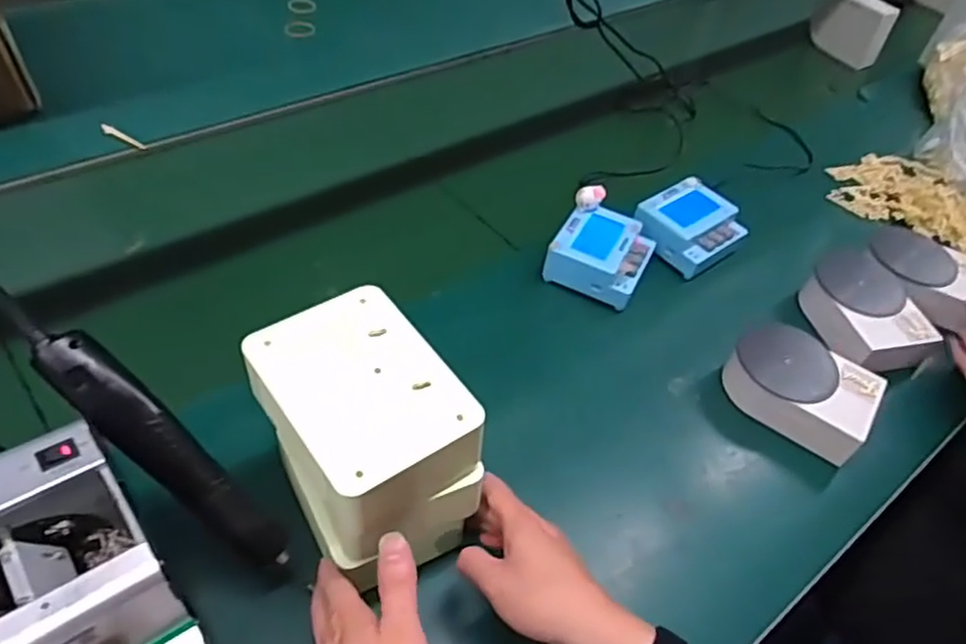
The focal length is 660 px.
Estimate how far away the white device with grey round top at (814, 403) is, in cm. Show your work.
Opposite edges: (734, 348), (871, 429)
Physical size: about 15.7 cm
Size in the image = sqrt((871 - 734)^2 + (429 - 348)^2) = 159 px
Depth = focal length * physical size / size in the image = 660 * 15.7 / 159 = 65.2 cm
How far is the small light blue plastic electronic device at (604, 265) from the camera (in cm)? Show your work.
Opposite edges: (554, 237), (643, 273)
Physical size: about 10.9 cm
Size in the image = sqrt((643 - 554)^2 + (273 - 237)^2) = 96 px
Depth = focal length * physical size / size in the image = 660 * 10.9 / 96 = 74.9 cm
